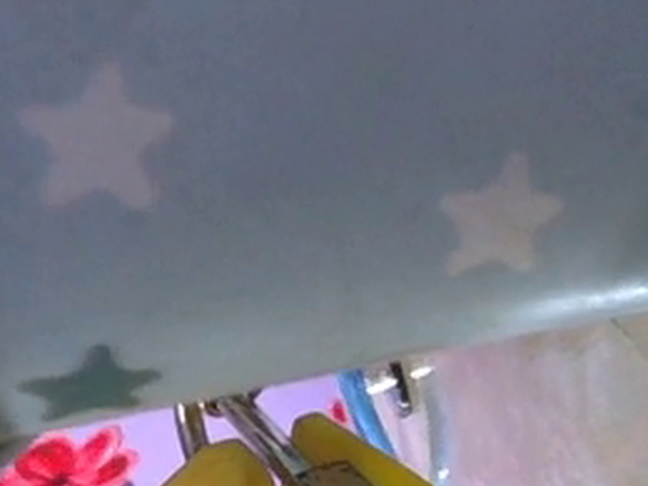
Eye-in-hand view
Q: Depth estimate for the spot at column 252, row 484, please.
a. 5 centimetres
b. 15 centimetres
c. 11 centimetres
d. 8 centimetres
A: c
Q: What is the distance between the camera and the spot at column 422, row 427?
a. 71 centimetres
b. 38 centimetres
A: b
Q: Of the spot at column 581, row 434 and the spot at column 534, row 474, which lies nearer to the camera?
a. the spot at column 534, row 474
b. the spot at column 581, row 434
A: b
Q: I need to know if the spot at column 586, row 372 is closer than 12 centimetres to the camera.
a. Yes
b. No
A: b
